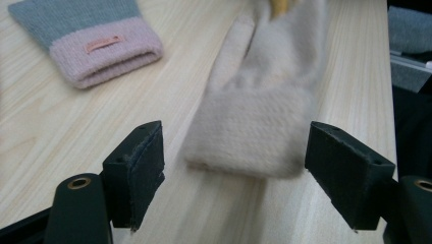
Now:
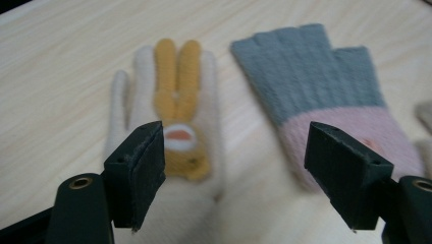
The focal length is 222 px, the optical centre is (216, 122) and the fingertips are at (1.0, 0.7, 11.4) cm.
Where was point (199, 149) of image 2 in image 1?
out of view
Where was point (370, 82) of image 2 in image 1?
[129, 5]
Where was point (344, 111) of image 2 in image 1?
[103, 26]
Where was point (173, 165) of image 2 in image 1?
out of view
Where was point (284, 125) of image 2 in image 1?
[50, 48]
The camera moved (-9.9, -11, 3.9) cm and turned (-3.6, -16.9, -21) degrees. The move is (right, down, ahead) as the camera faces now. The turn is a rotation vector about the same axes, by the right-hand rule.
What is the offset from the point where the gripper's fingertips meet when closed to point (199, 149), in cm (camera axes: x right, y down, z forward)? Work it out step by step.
Same point in image 1: out of view, so can't triangulate
Depth ≈ 15.2 cm
Right of the camera = (x − centre x) × depth ÷ focal length = (199 − 216) × 15.2 ÷ 222 = -1.2 cm
Down from the camera = (y − centre y) × depth ÷ focal length = (149 − 122) × 15.2 ÷ 222 = 1.8 cm
From the fingertips = (right, down, depth) − fingertips = (-1.2, 1.8, 15.2) − (1.0, 0.7, 11.4) = (-2.2, 1.1, 3.8) cm
Between the fingers? no
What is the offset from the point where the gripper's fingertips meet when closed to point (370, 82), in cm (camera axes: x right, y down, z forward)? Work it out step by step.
Same point in image 1: (129, 5)
Lens distortion: small
Corrected for the turn = (129, 5) rotated by (3.6, 16.9, 21) degrees = (244, -20)
Disparity in x = 244 − 370 = -126 px
Pixels from centre = 244 − 216 = 28 px
Depth = (focal length × move right − pixels from centre × move ahead) ÷ disparity = (222 × (-9.9) − 28 × 3.9) ÷ (-126) = (-2197.8 − 109.2) ÷ (-126) = -2307 ÷ (-126) = 18.3 cm
Right of the camera ≈ 12.9 cm
Down from the camera ≈ -3.3 cm
From the fingertips = (right, down, depth) − fingertips = (12.9, -3.3, 18.3) − (1.0, 0.7, 11.4) = (11.9, -4.0, 6.9) cm
Between the fingers? no
